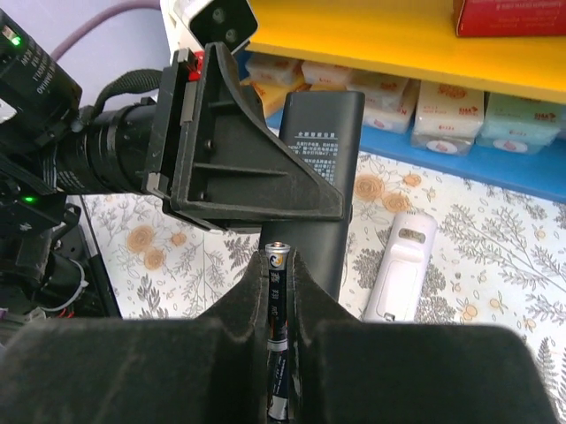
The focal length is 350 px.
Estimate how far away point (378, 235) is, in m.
0.400
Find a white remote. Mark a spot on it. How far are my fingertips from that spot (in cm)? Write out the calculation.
Where the fingertips would meet: at (280, 260), depth: about 14.9 cm
White remote: at (395, 291), depth: about 34.4 cm
Forward = object depth - fingertip depth = 34.4 - 14.9 = 19.5 cm
Right of the fingertips: about 11.3 cm
Down from the fingertips: about 5.6 cm
Distance = sqrt(forward^2 + right^2 + down^2) = sqrt(19.5^2 + 11.3^2 + 5.6^2) = 23.2 cm
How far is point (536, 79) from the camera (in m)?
0.290
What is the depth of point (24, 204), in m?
0.224
